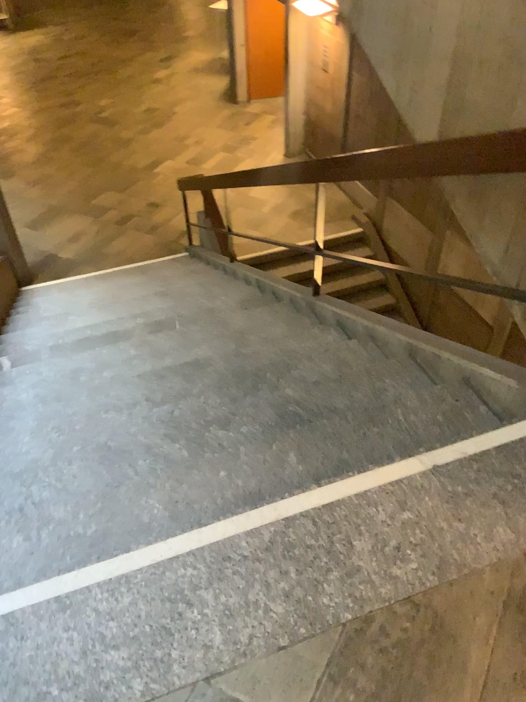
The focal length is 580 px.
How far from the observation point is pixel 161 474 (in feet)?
6.15

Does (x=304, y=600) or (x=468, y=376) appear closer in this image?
(x=304, y=600)

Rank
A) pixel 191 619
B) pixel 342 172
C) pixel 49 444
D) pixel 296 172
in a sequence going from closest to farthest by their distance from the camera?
1. pixel 191 619
2. pixel 49 444
3. pixel 342 172
4. pixel 296 172

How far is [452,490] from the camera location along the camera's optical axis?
1.55 meters

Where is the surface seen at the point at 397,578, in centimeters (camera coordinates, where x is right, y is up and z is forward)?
(32, -56, 137)

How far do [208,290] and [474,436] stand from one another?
297 centimetres

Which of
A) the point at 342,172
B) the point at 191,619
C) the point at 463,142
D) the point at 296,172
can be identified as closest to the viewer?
the point at 191,619

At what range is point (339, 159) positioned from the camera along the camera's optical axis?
2.50m

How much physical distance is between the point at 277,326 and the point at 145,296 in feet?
6.01

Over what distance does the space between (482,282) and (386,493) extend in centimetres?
88

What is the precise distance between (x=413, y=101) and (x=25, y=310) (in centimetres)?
372

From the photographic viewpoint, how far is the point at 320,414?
2.11 meters

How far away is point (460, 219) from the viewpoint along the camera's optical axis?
85.7 inches

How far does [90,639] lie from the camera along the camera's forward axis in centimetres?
130

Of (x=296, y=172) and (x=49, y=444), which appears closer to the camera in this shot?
(x=49, y=444)

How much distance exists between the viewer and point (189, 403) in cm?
240

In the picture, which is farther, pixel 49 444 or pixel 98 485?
pixel 49 444

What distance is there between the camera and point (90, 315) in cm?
436

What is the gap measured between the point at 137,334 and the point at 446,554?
2.57 m

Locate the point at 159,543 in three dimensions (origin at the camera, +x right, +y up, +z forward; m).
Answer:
(-0.26, -0.51, 1.48)

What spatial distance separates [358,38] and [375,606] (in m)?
2.32

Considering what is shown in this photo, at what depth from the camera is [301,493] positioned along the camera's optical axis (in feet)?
5.18

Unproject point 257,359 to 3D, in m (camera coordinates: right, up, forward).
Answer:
(-0.02, -0.07, 2.76)
